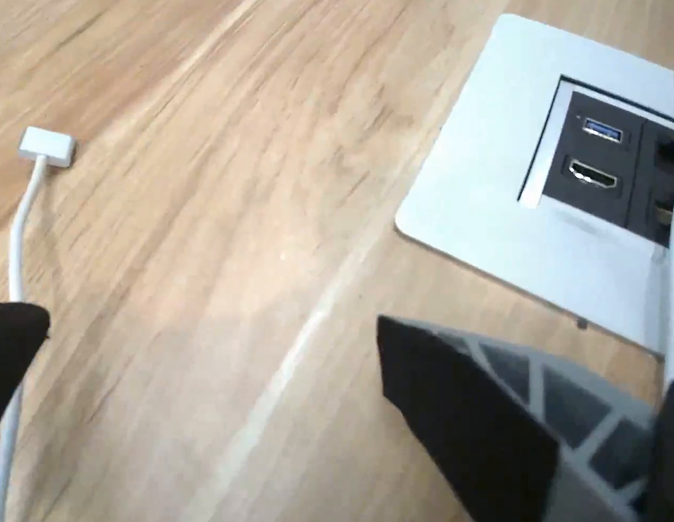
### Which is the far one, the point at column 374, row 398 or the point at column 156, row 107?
The point at column 156, row 107.

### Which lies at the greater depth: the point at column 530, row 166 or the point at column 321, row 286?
The point at column 530, row 166.

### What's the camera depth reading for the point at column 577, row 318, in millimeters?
~153 mm.

